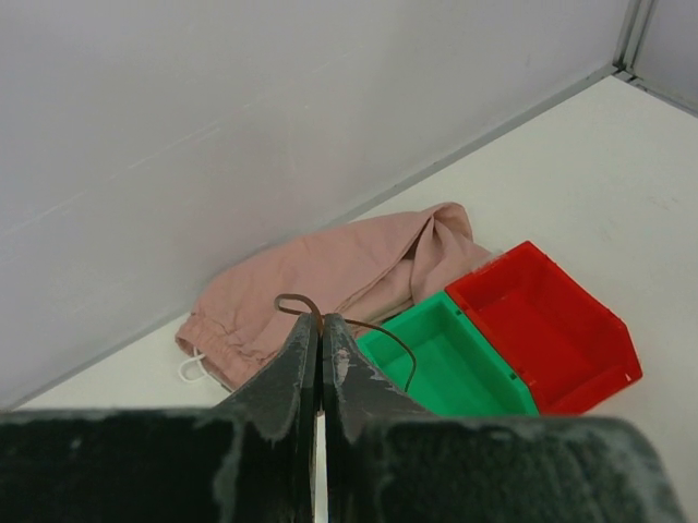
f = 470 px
In camera coordinates, the surface at [290, 295] has a depth of 59.4 centimetres.
In camera coordinates, the surface at [401, 355] has a depth of 58.2 centimetres.
In camera coordinates, the surface at [83, 355] has a depth of 67.7 centimetres.
